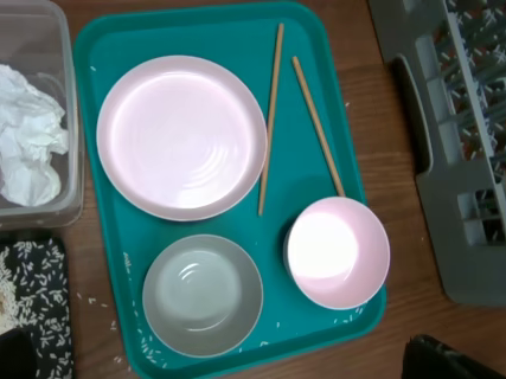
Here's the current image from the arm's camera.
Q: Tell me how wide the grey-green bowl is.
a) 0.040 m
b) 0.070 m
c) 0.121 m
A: c) 0.121 m
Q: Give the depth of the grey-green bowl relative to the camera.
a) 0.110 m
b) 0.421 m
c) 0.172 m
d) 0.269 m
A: b) 0.421 m
